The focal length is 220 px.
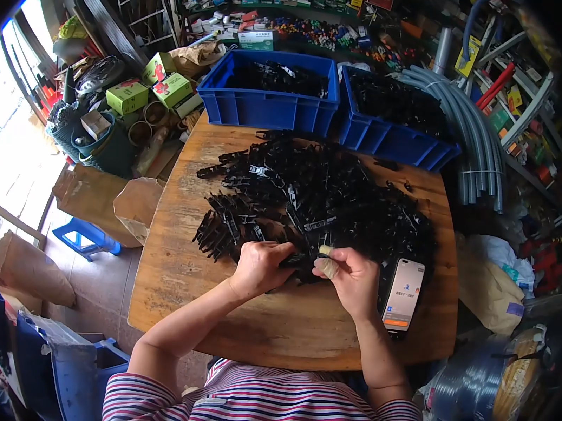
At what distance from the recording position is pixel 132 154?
0.986 metres

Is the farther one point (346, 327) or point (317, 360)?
point (346, 327)

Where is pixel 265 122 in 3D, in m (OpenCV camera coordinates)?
(-0.039, -0.228, 0.525)

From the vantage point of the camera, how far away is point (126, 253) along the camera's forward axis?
1118 millimetres

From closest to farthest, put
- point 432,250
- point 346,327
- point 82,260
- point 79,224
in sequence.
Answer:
point 346,327 → point 432,250 → point 79,224 → point 82,260

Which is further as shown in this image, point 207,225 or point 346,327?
point 207,225

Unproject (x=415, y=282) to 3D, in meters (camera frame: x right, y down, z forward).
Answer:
(0.268, 0.139, 0.349)

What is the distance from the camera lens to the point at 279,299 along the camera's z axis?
1.197ft

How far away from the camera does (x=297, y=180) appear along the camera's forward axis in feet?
1.434

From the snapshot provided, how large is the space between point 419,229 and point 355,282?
264 mm

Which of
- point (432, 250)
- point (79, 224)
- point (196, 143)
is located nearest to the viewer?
point (432, 250)

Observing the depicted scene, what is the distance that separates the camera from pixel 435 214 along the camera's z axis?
0.465 m

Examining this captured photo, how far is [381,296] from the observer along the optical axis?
352 mm

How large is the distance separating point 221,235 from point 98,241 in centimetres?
108.1

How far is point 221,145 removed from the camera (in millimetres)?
513

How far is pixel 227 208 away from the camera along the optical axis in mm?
416

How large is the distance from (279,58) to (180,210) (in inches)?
20.89

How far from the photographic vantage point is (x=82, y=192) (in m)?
0.640

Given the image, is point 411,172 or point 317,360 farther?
point 411,172

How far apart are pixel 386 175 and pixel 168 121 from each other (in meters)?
1.312

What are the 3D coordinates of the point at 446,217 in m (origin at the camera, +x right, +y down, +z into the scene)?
(0.455, 0.013, 0.465)

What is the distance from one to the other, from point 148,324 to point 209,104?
1.710 ft

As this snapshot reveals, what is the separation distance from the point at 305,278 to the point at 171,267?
26.1cm
